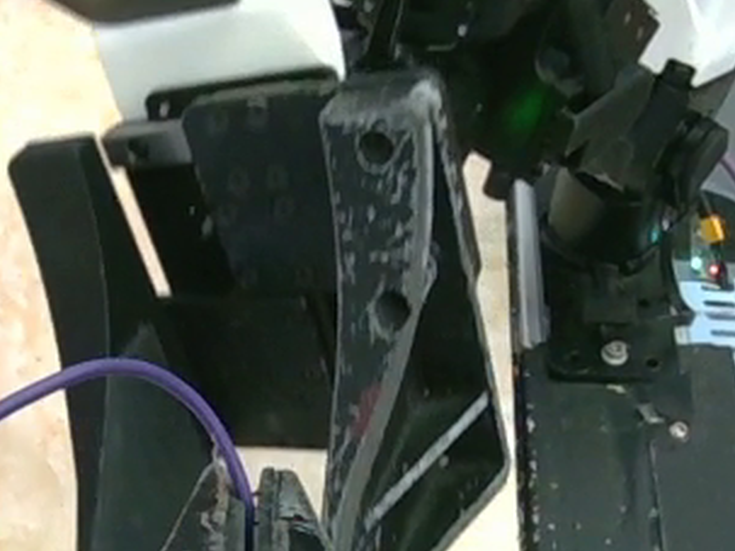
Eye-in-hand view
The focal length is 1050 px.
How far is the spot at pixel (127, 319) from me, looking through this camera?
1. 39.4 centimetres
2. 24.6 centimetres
2
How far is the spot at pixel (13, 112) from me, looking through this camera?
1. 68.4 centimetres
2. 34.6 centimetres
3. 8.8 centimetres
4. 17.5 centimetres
1
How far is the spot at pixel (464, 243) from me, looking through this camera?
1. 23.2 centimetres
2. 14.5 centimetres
1
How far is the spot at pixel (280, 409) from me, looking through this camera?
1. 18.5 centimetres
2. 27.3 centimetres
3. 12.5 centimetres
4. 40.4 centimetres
2
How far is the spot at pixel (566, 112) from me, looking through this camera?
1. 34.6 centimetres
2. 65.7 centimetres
1
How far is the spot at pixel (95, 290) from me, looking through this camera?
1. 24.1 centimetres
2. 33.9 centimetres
1
